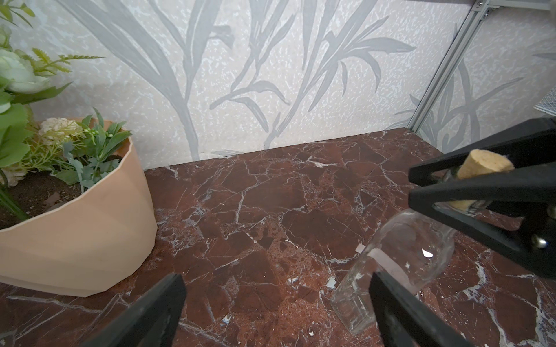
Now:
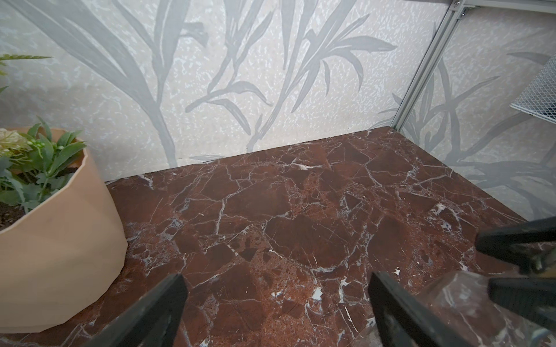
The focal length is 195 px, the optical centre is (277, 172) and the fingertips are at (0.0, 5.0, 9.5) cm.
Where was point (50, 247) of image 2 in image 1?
[103, 220]
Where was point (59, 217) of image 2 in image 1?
[111, 194]
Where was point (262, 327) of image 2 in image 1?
[279, 309]
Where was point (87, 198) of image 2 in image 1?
[133, 181]
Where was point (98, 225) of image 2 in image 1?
[137, 207]
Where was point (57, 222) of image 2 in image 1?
[110, 198]
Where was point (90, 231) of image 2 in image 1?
[132, 210]
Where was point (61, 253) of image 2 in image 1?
[111, 227]
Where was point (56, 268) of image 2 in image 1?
[105, 239]
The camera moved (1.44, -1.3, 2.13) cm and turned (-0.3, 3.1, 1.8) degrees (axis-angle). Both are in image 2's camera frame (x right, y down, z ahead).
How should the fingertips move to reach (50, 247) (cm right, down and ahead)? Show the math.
Same point in image 1: (103, 220)
Lens distortion: small
Corrected for the turn = (103, 220) rotated by (0.3, -3.1, -1.8) degrees = (85, 227)
Shift in x = 85 - 50 = 35 px
Pixels from centre = 85 - 277 = -192 px
Depth = (focal length × move right - pixels from centre × move ahead) / shift = (195 × 1.44 - (-192) × 2.13) / 35 = (280.8 - (-408.96)) / 35 = 689.76 / 35 = 19.7 cm
Right of the camera ≈ -22.9 cm
Down from the camera ≈ 7.1 cm
Offset = (right, down, depth) - fingertips = (-22.9, 7.1, 19.7) - (0.0, 5.0, 9.5) = (-22.9, 2.1, 10.2) cm
Between the fingers? no
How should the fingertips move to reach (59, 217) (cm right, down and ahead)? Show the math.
Same point in image 1: (111, 194)
Lens distortion: small
Corrected for the turn = (111, 194) rotated by (0.3, -3.1, -1.8) degrees = (93, 200)
Shift in x = 93 - 59 = 34 px
Pixels from centre = 93 - 277 = -184 px
Depth = (focal length × move right - pixels from centre × move ahead) / shift = (195 × 1.44 - (-184) × 2.13) / 34 = (280.8 - (-391.92)) / 34 = 672.72 / 34 = 19.8 cm
Right of the camera ≈ -22.2 cm
Down from the camera ≈ 4.3 cm
Offset = (right, down, depth) - fingertips = (-22.2, 4.3, 19.8) - (0.0, 5.0, 9.5) = (-22.2, -0.7, 10.3) cm
Between the fingers? no
